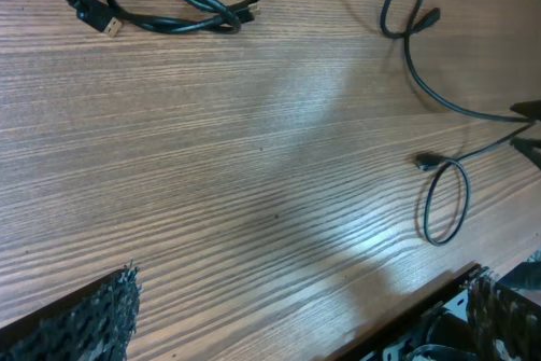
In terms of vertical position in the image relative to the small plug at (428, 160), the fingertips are further down.
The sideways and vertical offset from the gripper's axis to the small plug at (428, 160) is 15.5 centimetres right and 11.7 centimetres down.
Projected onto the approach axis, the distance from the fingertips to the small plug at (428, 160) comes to 34.0 centimetres.
